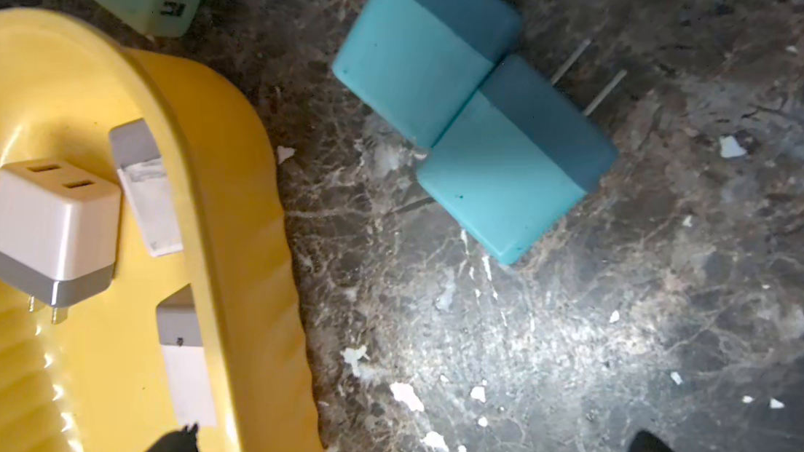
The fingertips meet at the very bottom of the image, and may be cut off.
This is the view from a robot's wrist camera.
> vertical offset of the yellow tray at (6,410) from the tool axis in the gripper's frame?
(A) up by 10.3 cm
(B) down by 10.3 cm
(B) down by 10.3 cm
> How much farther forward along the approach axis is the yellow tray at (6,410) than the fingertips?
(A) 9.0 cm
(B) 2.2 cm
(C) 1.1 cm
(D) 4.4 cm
(A) 9.0 cm
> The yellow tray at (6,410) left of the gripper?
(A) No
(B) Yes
(B) Yes
